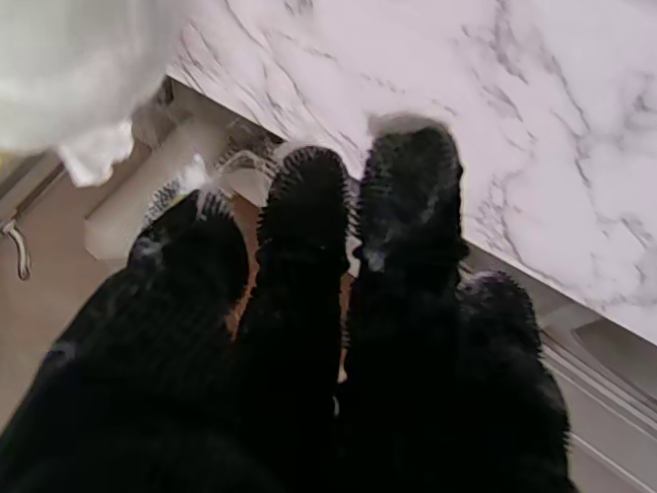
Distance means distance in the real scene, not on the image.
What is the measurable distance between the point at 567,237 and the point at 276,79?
0.637 ft

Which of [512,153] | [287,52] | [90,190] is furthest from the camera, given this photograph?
[90,190]

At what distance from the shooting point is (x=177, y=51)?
40.9 cm

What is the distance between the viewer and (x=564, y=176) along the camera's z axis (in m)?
0.255

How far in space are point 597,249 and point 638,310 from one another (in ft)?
0.196

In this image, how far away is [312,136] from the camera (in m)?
0.395

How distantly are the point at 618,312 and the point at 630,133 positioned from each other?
0.566 feet

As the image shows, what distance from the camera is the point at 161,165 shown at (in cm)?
47.9

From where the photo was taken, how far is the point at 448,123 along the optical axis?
274 millimetres

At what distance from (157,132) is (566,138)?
1.239 ft

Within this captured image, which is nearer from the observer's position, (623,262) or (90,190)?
(623,262)

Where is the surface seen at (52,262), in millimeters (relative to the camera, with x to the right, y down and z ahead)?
(-245, 15, 449)

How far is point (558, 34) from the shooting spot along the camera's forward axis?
0.186m

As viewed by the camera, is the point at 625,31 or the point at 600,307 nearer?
the point at 625,31

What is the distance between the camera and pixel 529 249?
1.128 feet

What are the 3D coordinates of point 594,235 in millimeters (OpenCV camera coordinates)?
(129, -6, 285)

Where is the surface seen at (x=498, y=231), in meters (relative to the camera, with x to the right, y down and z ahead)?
(0.103, -0.010, 0.348)

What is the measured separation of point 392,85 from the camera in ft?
0.895

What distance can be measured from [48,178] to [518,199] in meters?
0.411

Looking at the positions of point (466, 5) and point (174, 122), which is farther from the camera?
point (174, 122)

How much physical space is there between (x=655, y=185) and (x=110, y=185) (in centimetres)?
41.1

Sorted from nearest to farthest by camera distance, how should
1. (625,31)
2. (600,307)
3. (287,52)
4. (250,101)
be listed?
(625,31) → (287,52) → (600,307) → (250,101)

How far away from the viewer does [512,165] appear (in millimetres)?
273
